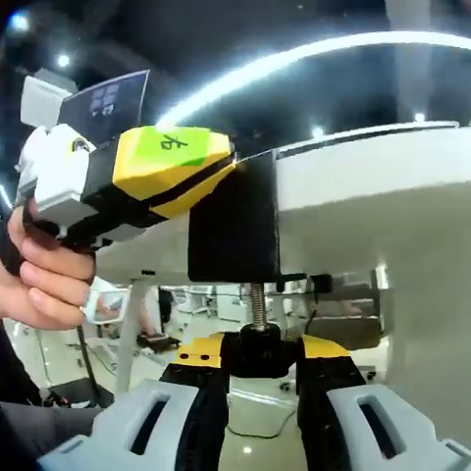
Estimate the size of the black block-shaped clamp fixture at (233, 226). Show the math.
Physical span ≈ 4.8 cm
Edges: (233, 171), (233, 282)
Apparent span = 282 - 171 = 111 px
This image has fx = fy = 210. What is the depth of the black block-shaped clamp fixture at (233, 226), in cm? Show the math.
Depth = focal length * physical span / apparent span = 210 * 4.8 / 111 = 9.1 cm
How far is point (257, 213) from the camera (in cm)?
8.1
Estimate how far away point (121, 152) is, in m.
0.062
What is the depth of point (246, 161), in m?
0.086
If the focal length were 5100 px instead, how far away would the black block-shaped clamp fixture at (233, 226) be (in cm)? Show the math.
Depth = focal length * physical span / apparent span = 5100 * 4.8 / 111 = 220.5 cm
